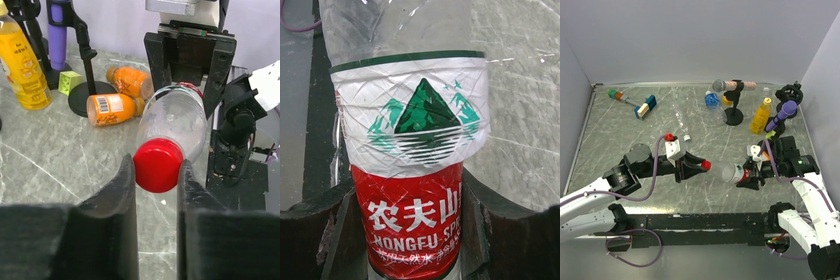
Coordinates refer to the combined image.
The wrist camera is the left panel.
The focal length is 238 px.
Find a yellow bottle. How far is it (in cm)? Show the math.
Location: (14, 55)
Edge pixels: (0, 59), (30, 46)
Size in pixels = √((30 − 0)² + (59 − 46)²) = 33 px
Real size ≈ 5.8 cm
Depth = focal length × real size ÷ size in pixels = 238 × 5.8 ÷ 33 = 41.8 cm
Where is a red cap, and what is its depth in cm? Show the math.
Location: (156, 164)
Edge pixels: (149, 190), (164, 138)
Size in pixels = √((164 − 149)² + (190 − 138)²) = 54 px
Real size ≈ 3.3 cm
Depth = focal length × real size ÷ size in pixels = 238 × 3.3 ÷ 54 = 14.5 cm
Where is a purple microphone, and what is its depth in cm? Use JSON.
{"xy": [56, 18], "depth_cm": 40.0}
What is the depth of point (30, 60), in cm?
45.0
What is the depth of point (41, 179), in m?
0.428
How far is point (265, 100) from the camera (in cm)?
40.4
